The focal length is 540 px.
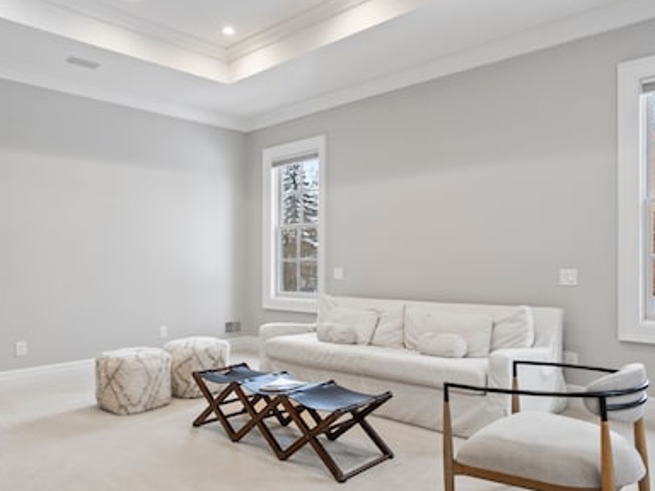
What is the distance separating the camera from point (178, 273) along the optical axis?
20.5 feet

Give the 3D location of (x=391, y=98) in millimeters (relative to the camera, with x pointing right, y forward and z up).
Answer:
(638, 5396, 1464)

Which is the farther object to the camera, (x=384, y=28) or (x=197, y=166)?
(x=197, y=166)

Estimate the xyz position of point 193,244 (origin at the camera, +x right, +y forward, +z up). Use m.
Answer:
(-1.58, 6.41, 0.01)

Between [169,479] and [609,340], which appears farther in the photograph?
[609,340]

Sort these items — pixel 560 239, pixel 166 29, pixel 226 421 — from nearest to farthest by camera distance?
pixel 226 421
pixel 560 239
pixel 166 29

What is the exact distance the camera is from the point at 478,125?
470cm

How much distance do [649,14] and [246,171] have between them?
466 cm

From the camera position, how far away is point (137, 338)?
19.2ft

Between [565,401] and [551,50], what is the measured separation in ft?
8.99

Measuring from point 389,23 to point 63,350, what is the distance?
168 inches

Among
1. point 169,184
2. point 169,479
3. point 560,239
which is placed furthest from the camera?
point 169,184

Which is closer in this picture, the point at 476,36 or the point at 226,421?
the point at 226,421

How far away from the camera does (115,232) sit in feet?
18.8

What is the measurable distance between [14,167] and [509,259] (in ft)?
14.9

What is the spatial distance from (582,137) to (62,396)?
471 cm

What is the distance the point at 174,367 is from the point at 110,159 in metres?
2.49

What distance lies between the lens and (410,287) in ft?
16.9

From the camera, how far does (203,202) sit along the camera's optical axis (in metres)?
6.54

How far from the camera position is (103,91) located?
18.5 ft

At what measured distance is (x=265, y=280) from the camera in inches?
264

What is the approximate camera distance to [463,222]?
188 inches

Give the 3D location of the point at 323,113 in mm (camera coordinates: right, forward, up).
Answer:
(-45, 6074, 1475)
